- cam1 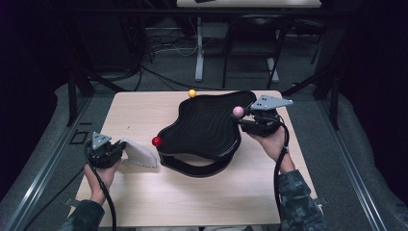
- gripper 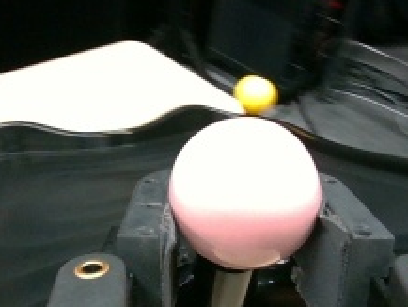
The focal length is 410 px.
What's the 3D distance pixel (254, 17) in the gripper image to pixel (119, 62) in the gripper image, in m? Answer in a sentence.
They're about 1.14 m apart.
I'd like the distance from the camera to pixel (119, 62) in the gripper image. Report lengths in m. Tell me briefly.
Close to 0.65 m.
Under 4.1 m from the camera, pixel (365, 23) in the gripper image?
Yep
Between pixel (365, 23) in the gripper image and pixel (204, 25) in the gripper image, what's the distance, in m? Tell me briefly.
roughly 0.96 m
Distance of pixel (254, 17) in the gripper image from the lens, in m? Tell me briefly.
Roughly 1.67 m.
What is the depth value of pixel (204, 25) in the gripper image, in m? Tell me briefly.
1.66 m.
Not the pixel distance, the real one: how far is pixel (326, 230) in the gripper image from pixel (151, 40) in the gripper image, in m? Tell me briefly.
Estimated: 1.63 m.
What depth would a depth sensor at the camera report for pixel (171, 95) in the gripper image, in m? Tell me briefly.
Maybe 0.59 m.
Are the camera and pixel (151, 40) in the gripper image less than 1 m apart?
Nope
